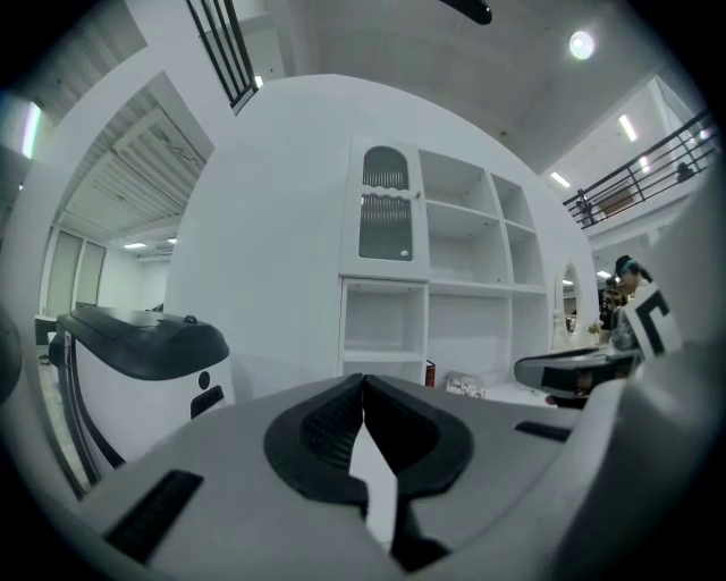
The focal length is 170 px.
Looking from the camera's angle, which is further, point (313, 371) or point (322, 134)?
point (322, 134)

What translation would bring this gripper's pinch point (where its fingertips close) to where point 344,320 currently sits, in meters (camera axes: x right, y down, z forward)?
(-0.063, 0.045, 0.431)

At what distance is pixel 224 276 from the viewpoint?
786 millimetres

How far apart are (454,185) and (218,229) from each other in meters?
1.426

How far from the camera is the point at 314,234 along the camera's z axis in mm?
840

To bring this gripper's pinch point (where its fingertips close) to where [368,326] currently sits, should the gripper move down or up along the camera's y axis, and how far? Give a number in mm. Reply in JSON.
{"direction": "down", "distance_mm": 112}

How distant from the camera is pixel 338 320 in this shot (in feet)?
1.748

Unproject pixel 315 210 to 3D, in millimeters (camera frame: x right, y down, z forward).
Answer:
(-245, -430, 860)

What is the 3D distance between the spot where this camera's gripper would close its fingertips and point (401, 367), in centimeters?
73.3

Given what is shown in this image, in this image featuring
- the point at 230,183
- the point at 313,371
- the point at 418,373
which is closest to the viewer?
the point at 418,373

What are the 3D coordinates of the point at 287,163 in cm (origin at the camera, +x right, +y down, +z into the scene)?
(-47.3, -80.9, 90.2)

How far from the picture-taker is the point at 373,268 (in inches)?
21.36

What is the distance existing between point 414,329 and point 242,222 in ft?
3.474

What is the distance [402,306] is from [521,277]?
727 mm

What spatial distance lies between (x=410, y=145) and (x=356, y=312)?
32.44 inches

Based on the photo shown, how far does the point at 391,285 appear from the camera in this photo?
22.40 inches

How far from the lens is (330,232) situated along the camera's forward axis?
84.5cm

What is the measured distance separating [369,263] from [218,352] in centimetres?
60.2

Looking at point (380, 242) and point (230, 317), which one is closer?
point (380, 242)

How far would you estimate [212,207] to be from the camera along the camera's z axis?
2.767 ft

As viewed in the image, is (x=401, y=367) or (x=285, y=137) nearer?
(x=401, y=367)

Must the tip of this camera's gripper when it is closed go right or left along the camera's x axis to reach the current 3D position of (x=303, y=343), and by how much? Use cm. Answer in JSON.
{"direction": "left", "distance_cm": 27.9}

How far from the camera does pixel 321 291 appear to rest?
799 mm

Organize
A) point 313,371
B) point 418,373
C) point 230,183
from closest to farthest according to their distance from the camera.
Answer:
point 418,373 < point 313,371 < point 230,183

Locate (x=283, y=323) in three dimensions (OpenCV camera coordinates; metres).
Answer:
(-0.374, 0.162, 0.768)

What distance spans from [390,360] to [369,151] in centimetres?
83.5

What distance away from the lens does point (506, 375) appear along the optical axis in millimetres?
775
